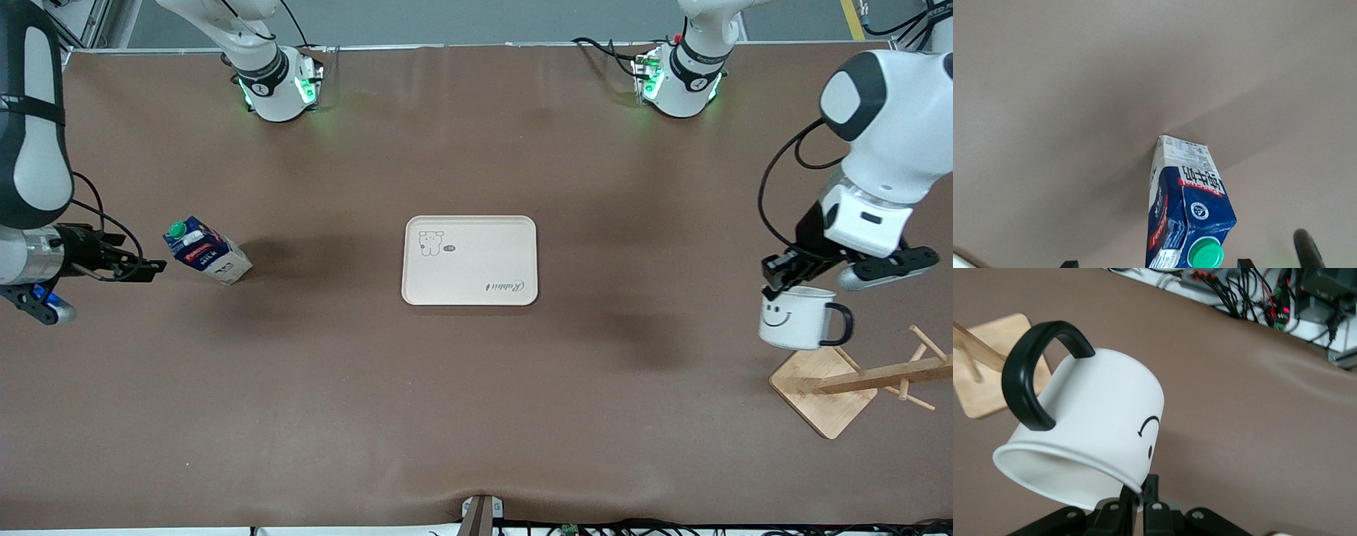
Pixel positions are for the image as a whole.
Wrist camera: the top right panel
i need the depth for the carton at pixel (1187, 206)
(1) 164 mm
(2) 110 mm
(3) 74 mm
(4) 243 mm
(4) 243 mm
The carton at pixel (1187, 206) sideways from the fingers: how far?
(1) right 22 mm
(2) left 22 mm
(1) right 22 mm
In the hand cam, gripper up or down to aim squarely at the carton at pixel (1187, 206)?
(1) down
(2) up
(2) up
